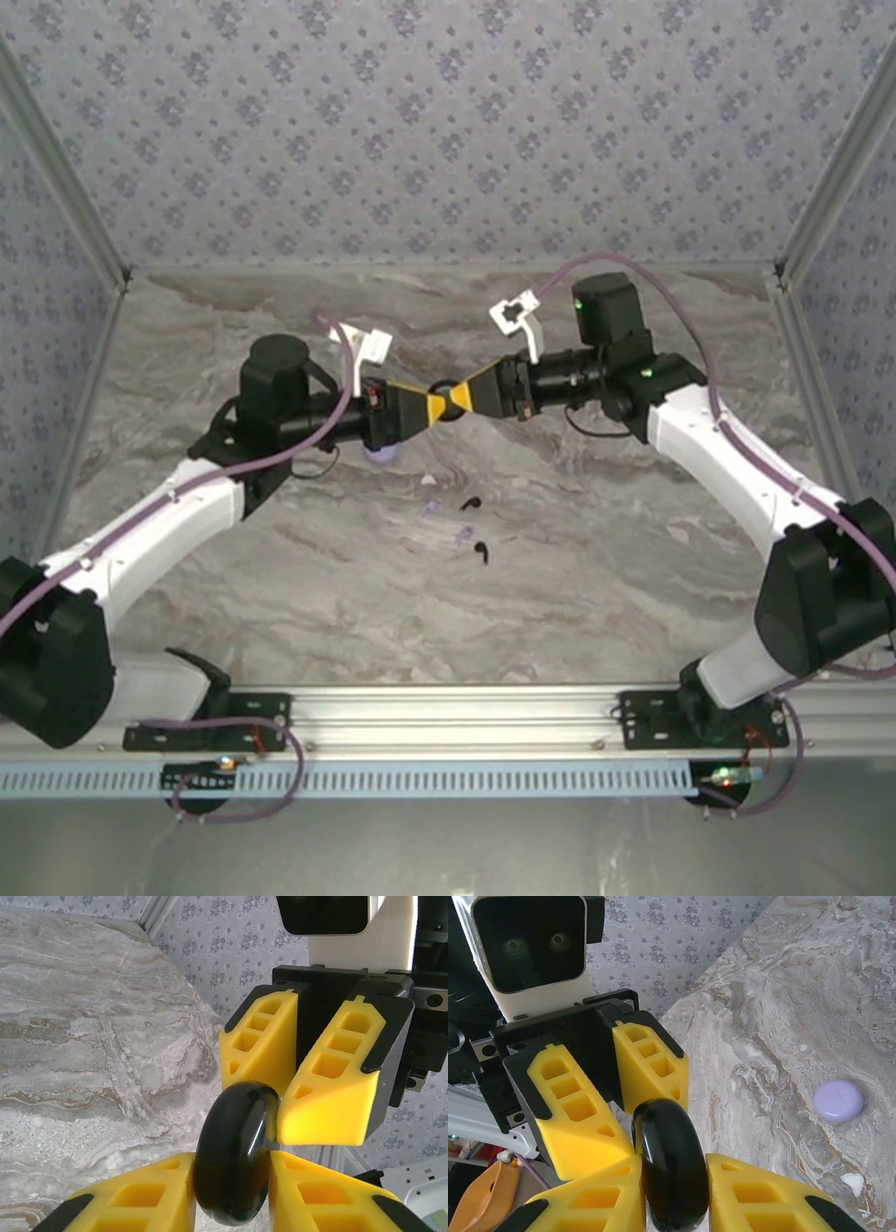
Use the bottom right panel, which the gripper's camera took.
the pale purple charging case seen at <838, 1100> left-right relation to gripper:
Right.
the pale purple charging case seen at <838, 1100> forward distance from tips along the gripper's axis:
18.2 centimetres.
